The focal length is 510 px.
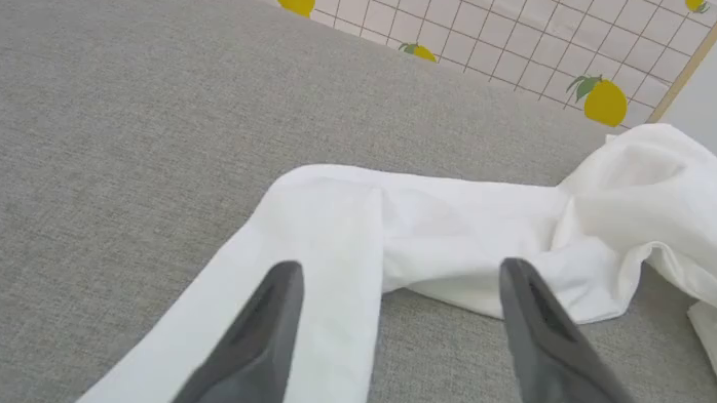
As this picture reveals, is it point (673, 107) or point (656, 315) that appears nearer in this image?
point (656, 315)

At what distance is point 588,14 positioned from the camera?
2.686ft

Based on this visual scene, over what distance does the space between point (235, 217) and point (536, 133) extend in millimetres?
226

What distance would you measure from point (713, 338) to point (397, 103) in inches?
8.36

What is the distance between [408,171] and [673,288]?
14.6 cm

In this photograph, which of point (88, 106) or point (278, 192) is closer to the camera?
point (278, 192)

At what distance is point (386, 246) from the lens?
6.84 inches

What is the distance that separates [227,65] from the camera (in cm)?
30.2

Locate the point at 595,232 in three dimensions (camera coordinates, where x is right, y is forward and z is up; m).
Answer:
(0.111, 0.230, -0.014)

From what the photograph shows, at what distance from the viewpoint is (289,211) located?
184mm

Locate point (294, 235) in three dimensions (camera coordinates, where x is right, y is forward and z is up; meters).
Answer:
(-0.022, 0.178, -0.012)

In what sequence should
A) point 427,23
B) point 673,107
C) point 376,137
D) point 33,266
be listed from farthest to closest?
point 673,107
point 427,23
point 376,137
point 33,266

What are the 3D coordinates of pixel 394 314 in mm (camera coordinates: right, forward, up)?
(14, 189, -43)

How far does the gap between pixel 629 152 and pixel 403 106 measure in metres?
0.133

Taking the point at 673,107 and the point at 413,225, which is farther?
the point at 673,107

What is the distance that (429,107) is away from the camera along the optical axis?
327mm

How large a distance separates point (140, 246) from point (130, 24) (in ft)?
0.618

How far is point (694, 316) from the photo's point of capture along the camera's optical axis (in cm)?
22.5

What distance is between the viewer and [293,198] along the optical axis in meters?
0.187

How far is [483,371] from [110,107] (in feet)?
0.678

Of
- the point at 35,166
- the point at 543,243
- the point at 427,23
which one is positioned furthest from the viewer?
the point at 427,23

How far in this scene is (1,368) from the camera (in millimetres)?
146

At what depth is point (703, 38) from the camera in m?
0.798
